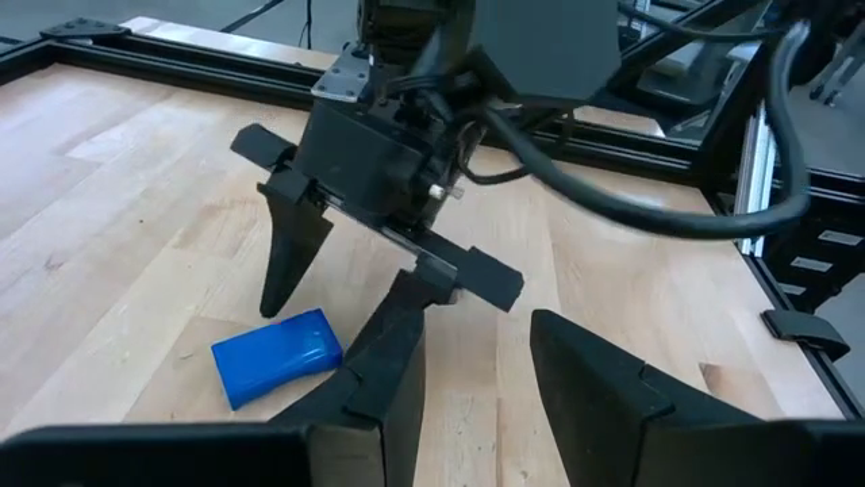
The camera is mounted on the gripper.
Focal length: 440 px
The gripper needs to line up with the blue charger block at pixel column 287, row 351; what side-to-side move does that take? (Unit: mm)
93 millimeters left

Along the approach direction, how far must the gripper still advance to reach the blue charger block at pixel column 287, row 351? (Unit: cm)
11.0 centimeters

